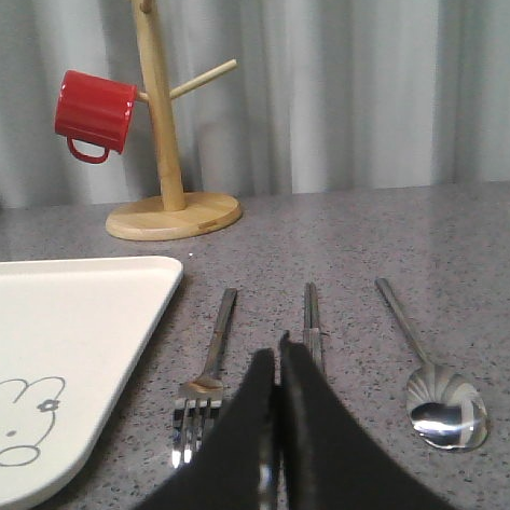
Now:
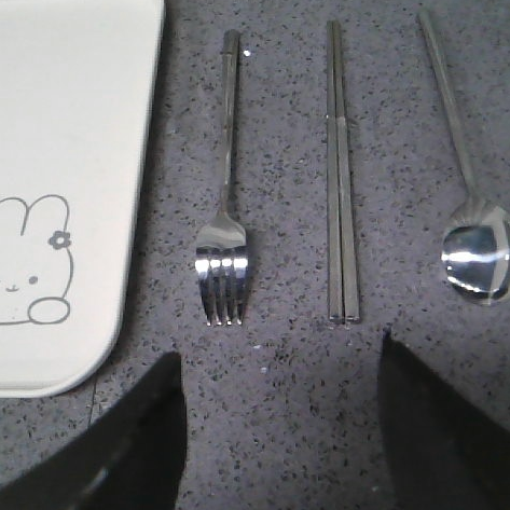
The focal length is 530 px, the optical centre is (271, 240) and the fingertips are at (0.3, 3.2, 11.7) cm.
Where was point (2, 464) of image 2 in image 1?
out of view
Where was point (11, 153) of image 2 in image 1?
[27, 353]
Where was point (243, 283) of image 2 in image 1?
[215, 422]
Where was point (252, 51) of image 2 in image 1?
[246, 299]
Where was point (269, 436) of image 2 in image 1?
out of view
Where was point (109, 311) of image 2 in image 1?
[74, 452]
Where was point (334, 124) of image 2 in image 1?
[309, 331]
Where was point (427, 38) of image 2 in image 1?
[384, 291]
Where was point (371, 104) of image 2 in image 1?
[340, 324]
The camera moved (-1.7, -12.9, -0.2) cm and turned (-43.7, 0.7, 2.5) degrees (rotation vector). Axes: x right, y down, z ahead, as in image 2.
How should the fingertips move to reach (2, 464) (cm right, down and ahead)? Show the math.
Same point in image 1: out of view, so can't triangulate
Depth by eye ~ 22.6 cm
Right of the camera ~ -11.3 cm
Down from the camera ~ 9.4 cm
Offset = (right, down, depth) - fingertips = (-11.3, 9.4, 22.6) - (0.3, 3.2, 11.7) = (-11.6, 6.2, 10.9) cm
Between the fingers? no
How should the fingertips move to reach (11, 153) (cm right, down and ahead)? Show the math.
Same point in image 1: (27, 353)
Lens distortion: small
With the camera's turn undone = (27, 353) rotated by (43.7, -0.7, -2.5) degrees = (-20, -74)
Parallax in y = -74 - 153 = -227 px
Pixels from centre = -74 - 240 = -314 px
Depth = (focal length * move down - pixels from centre * move ahead) / parallax = (530 * (-12.9) - (-314) * (-0.2)) / (-227) = (-6837 - 62.8) / (-227) = -6899.8 / (-227) = 30.4 cm
Right of the camera = (x - centre x) * depth / focal length = (11 - 271) * 30.4 / 530 = -14.9 cm
Down from the camera = (y - centre y) * depth / focal length = (153 - 240) * 30.4 / 530 = -5.0 cm
Offset = (right, down, depth) - fingertips = (-14.9, -5.0, 30.4) - (0.3, 3.2, 11.7) = (-15.2, -8.2, 18.7) cm
Between the fingers? no
